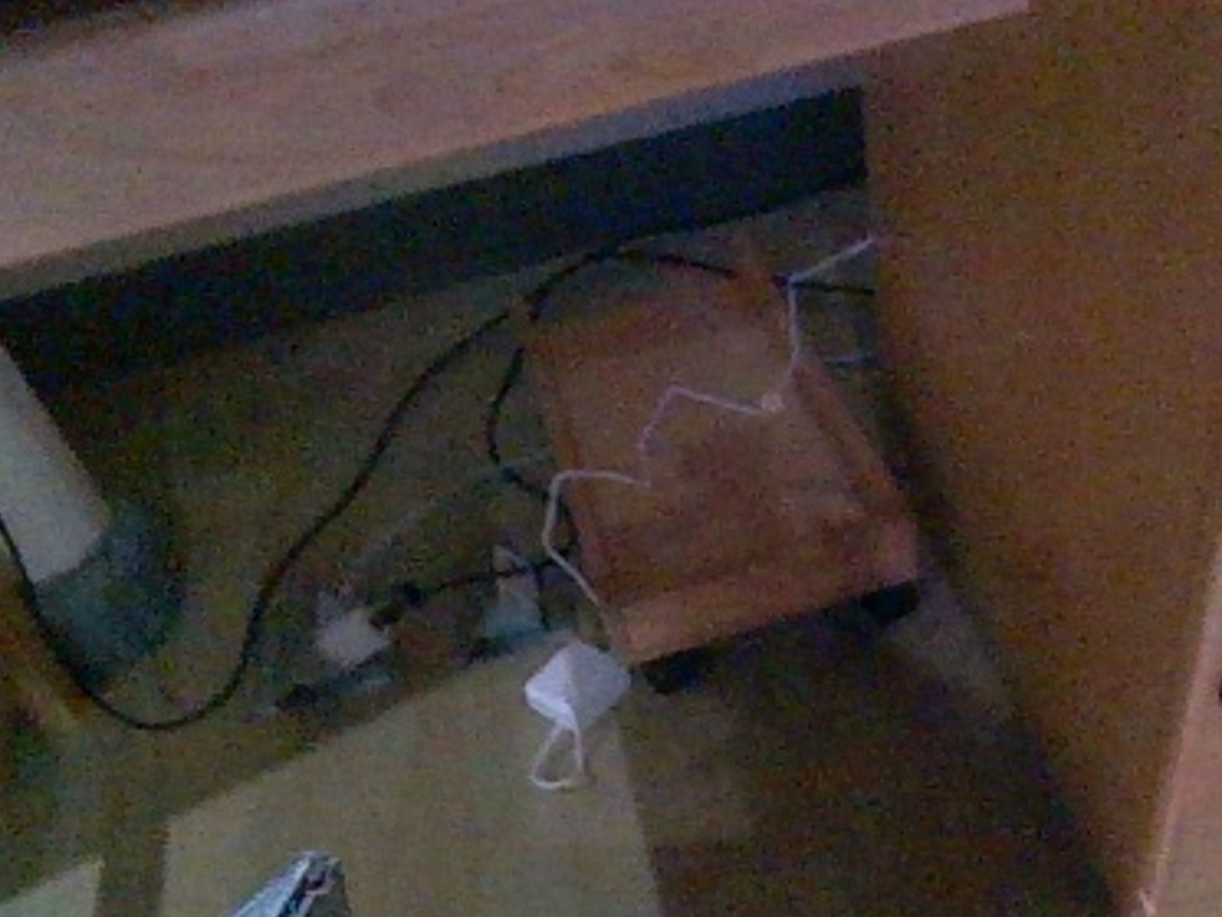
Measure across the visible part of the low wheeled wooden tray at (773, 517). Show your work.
True span: about 23.1 cm
Edge pixels: (566, 501), (849, 414)
Span in pixels = sqrt((849 - 566)^2 + (501 - 414)^2) = 296 px
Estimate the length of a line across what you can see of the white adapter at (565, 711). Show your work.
True span: about 11.1 cm
Edge pixels: (535, 779), (595, 647)
Span in pixels = sqrt((595 - 535)^2 + (779 - 647)^2) = 145 px
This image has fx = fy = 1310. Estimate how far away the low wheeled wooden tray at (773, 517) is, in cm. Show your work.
Distance from the camera = focal length * true span / span in pixels = 1310 * 23.1 / 296 = 102.2 cm
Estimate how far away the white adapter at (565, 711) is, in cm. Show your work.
Distance from the camera = focal length * true span / span in pixels = 1310 * 11.1 / 145 = 100.3 cm
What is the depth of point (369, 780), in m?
0.995
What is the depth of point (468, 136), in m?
0.330
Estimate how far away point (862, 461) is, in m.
0.995
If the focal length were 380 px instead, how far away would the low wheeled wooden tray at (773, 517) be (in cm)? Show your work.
Distance from the camera = focal length * true span / span in pixels = 380 * 23.1 / 296 = 29.7 cm
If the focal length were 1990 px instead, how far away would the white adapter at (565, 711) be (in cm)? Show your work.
Distance from the camera = focal length * true span / span in pixels = 1990 * 11.1 / 145 = 152.3 cm
